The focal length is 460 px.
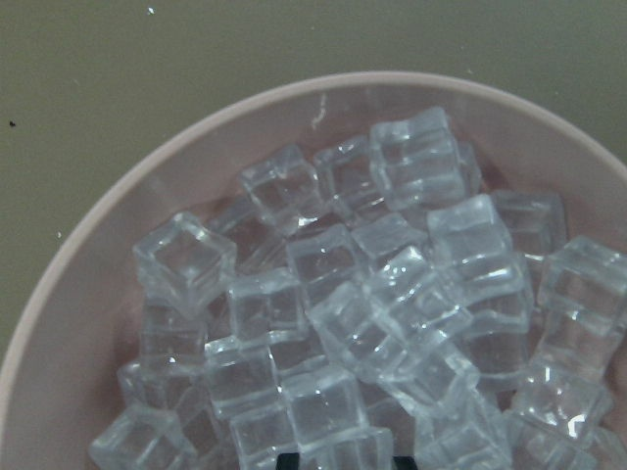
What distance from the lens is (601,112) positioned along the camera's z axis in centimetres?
24.1

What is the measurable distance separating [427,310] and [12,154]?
7.38 inches

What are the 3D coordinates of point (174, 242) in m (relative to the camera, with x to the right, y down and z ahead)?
(-0.043, 0.001, 0.141)

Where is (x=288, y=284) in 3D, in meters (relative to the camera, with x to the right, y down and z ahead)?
(-0.008, 0.016, 0.151)

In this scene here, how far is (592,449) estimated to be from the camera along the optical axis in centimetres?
14.8

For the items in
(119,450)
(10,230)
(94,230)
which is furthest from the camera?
(10,230)

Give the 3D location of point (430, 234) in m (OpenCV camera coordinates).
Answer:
(0.036, -0.001, 0.142)

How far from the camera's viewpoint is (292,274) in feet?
0.50

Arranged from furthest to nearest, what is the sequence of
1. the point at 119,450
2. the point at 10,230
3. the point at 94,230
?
the point at 10,230 > the point at 119,450 > the point at 94,230

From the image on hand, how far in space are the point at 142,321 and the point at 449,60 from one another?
0.19 metres

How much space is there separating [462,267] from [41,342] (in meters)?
0.11

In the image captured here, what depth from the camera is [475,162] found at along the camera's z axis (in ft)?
0.50

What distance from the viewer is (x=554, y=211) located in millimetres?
150

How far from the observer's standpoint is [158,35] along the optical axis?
213mm

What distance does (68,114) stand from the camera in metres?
0.20

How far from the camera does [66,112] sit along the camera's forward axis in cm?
20.4

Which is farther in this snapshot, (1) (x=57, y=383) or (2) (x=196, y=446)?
(2) (x=196, y=446)

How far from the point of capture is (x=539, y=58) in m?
0.24

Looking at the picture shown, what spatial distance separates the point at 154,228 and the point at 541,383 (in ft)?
0.44

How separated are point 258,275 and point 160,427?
0.06 m

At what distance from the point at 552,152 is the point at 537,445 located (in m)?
0.09

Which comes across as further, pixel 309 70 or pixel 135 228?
pixel 309 70

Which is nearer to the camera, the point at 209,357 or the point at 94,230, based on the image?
the point at 94,230
